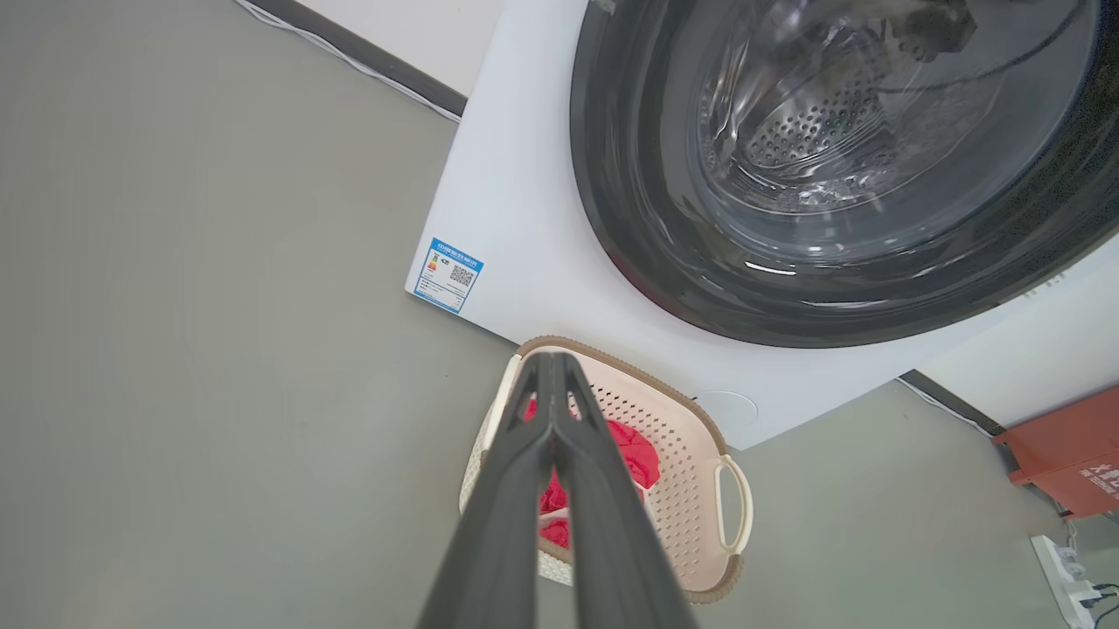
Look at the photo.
How much distance separates the camera from the blue-bordered label at (452,269)?
A: 55.4 cm
B: 28.0 cm
C: 14.2 cm
D: 109.4 cm
A
Could you tell me the width of the blue-bordered label at (452,269)?
A: 6.7 cm
B: 3.2 cm
C: 1.5 cm
A
Can you tell how far the laundry basket at (642,403) is from the camera?
A: 28.1 cm
B: 54.6 cm
B
